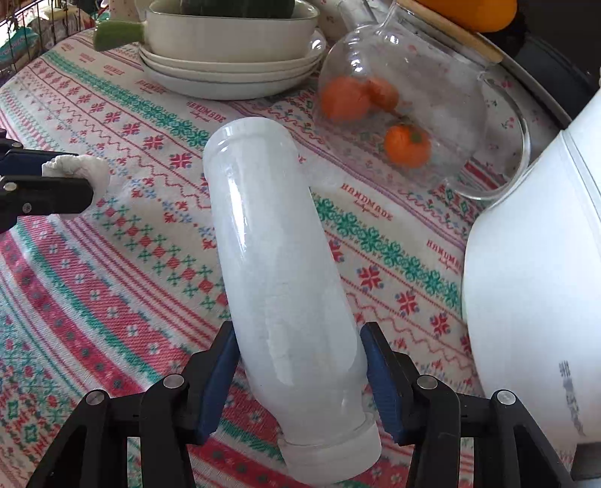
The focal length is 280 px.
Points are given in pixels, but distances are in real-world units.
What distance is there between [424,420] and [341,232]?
133 millimetres

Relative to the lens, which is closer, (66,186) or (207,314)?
(66,186)

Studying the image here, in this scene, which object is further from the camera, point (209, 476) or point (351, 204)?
point (351, 204)

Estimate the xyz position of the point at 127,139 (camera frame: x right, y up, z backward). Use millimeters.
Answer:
(-127, 84, -165)

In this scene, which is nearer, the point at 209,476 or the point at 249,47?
the point at 209,476

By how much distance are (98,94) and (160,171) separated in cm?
13.4

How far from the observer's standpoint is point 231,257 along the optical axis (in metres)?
0.09

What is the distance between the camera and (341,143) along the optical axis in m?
0.21

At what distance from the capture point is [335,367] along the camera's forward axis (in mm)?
75

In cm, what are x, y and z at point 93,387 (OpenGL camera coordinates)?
(-10.3, -6.7, -9.8)

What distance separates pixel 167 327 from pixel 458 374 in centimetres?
17.6

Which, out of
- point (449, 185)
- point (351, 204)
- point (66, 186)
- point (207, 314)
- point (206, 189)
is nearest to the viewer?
point (66, 186)

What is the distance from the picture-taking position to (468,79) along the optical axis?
0.13 metres

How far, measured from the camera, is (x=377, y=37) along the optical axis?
6.19 inches

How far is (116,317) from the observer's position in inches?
4.63

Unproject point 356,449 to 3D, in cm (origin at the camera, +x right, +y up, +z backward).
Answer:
(1.6, -5.8, -6.7)

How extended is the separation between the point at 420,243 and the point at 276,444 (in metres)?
0.16

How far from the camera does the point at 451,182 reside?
0.20 metres

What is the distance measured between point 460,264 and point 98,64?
0.41 metres

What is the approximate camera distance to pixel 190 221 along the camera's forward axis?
0.498ft

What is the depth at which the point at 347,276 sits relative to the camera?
16.1cm

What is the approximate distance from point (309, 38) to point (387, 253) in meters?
0.17

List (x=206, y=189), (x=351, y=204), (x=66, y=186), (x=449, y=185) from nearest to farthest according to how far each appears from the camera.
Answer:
(x=66, y=186) < (x=206, y=189) < (x=351, y=204) < (x=449, y=185)
